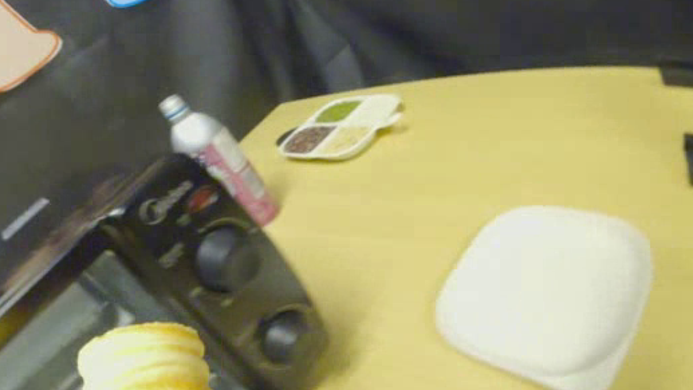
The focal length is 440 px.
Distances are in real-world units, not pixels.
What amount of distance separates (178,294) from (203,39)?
71.1 centimetres

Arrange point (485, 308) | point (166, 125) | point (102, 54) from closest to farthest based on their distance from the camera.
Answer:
point (485, 308), point (102, 54), point (166, 125)

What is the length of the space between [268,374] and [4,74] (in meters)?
0.629

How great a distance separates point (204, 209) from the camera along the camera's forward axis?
189mm

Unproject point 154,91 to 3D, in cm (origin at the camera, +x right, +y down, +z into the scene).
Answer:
(-31.1, -21.2, 68.6)

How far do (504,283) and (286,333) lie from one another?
167mm

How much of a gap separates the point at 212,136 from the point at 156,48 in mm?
361

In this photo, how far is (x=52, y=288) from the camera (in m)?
0.142

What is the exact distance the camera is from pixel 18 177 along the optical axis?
1.708ft

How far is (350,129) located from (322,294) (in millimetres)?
295

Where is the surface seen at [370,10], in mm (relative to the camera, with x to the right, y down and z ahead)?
(96, -477, 933)

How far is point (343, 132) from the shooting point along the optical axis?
1.932 feet

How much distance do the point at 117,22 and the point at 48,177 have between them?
33.4cm

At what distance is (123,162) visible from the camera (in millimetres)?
650

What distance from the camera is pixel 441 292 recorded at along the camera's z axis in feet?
1.033

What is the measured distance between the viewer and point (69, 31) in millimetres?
566

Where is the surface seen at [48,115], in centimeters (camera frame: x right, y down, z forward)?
(-43.7, -15.8, 55.2)

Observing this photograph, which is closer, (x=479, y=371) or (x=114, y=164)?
(x=479, y=371)

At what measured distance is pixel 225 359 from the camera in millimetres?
205

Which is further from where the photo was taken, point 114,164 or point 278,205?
point 114,164

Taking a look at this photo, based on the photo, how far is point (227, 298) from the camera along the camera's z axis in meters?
0.200

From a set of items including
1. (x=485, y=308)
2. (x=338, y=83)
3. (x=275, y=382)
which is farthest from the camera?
(x=338, y=83)

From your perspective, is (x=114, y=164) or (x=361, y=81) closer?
(x=114, y=164)
